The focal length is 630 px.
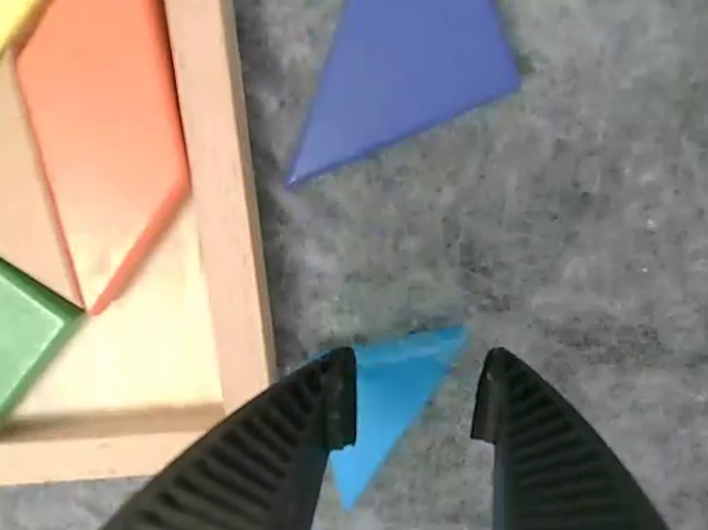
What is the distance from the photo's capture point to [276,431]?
10.0 cm

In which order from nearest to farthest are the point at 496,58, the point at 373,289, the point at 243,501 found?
the point at 243,501 < the point at 496,58 < the point at 373,289

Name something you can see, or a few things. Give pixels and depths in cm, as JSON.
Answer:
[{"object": "small light blue triangle", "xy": [388, 377], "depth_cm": 13.0}, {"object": "larger dark blue triangle", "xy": [413, 54], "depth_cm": 11.3}]

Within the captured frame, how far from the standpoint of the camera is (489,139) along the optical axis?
126mm

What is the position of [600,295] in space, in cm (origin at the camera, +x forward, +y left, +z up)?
(13.3, -5.3, -0.7)

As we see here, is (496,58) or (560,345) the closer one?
(496,58)

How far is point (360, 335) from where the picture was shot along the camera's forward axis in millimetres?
137

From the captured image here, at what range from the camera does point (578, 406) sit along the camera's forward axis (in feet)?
0.458

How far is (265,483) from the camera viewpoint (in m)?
0.090

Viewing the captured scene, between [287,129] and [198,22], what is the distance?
0.083ft

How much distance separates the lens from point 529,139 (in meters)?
0.126

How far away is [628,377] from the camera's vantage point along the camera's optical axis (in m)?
0.137

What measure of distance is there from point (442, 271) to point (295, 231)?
0.032 meters

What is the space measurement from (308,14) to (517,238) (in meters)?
0.061

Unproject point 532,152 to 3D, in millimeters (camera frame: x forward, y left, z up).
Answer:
(126, -36, 23)

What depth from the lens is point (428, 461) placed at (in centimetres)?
14.5
